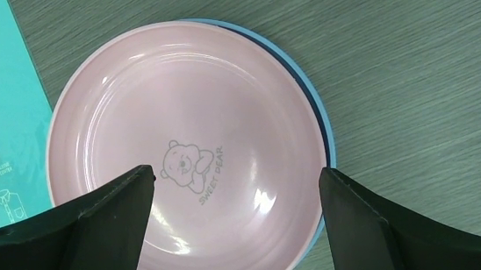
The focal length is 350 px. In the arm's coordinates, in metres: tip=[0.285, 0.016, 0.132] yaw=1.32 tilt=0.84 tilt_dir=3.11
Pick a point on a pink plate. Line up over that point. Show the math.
Pink plate: pixel (183, 98)
Going straight down, the gripper lands at: (268, 151)
Gap right in the image: about -0.060 m
Gap up in the image: about 0.036 m
Image right, in the arm's axes = (cos(yaw), sin(yaw)) = (cos(1.32), sin(1.32)) = (0.248, 0.969)
Image up, in the arm's axes = (-sin(yaw), cos(yaw)) = (-0.969, 0.248)
Move = gap right * image right + gap up * image up = -0.060 * (0.248, 0.969) + 0.036 * (-0.969, 0.248) = (-0.050, -0.049) m
Target = tip + move = (0.285, 0.016) + (-0.050, -0.049) = (0.235, -0.033) m
Distance to move = sqrt((-0.050)^2 + (-0.049)^2) = 0.070 m
Lined up before moving (within 0.02 m)? 0.070 >= 0.02, so no
